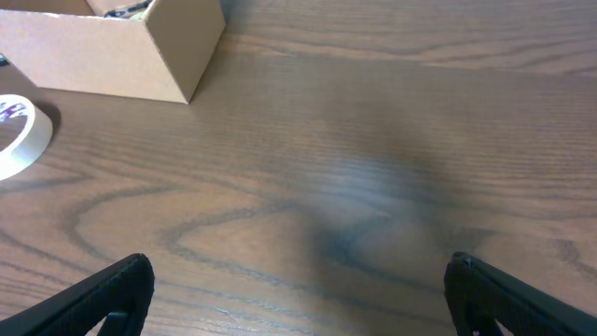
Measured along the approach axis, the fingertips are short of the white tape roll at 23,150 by 8 in.
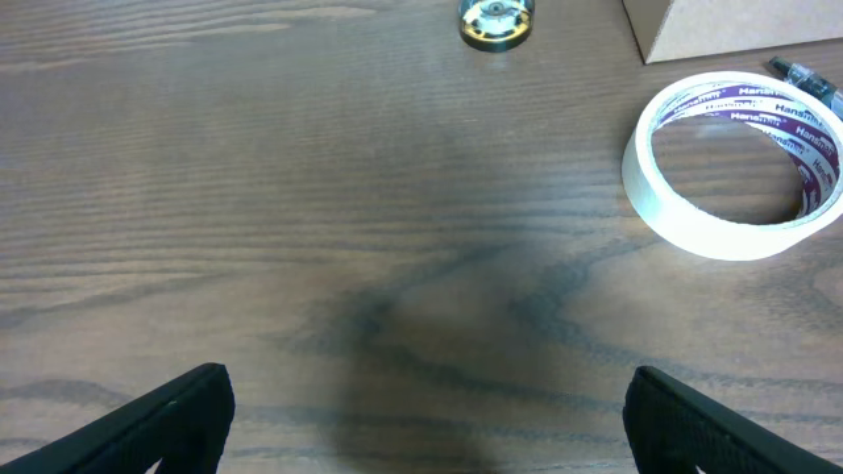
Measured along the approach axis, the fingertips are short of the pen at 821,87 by 6 in.
